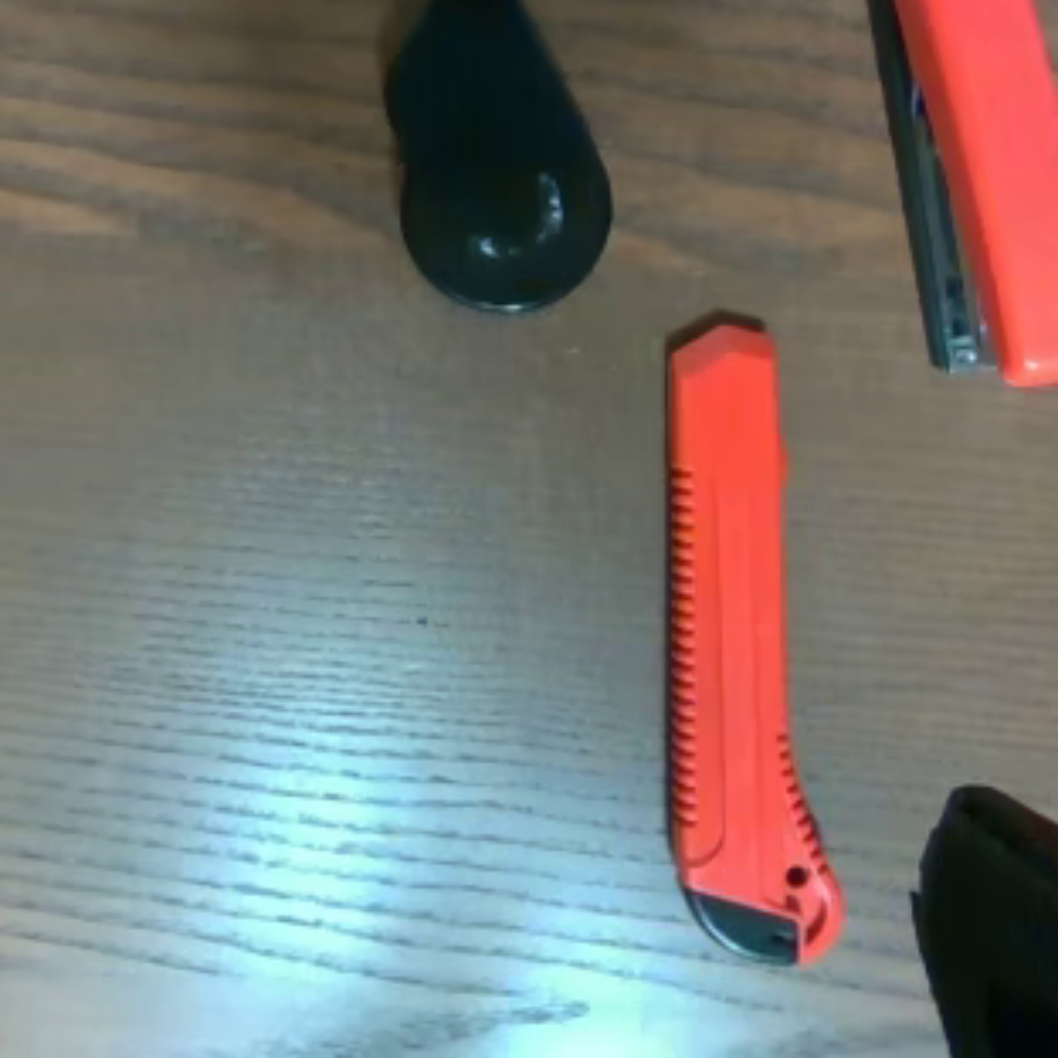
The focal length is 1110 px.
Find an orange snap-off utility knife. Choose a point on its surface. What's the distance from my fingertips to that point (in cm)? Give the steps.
Where the fingertips would meet: at (397, 839), depth ≈ 9.5 cm
Orange snap-off utility knife: at (757, 876), depth ≈ 25.3 cm
Forward = object depth − fingertip depth = 25.3 − 9.5 = 15.8 cm
Right of the fingertips ≈ 8.2 cm
Down from the fingertips ≈ 6.5 cm
Straight-line distance = √(forward² + right² + down²) = √(15.8² + 8.2² + 6.5²) = 19.0 cm
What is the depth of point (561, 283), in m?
0.244
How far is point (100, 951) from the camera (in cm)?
27.4
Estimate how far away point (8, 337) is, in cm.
26.4
